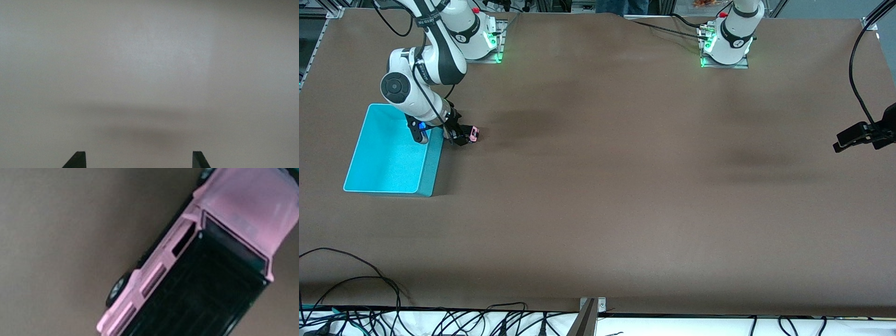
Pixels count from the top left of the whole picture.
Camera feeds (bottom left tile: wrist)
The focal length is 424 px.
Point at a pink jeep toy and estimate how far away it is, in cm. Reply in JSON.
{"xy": [199, 272], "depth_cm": 19.1}
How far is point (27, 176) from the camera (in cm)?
20.7
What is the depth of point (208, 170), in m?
0.215
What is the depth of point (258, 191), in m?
0.203
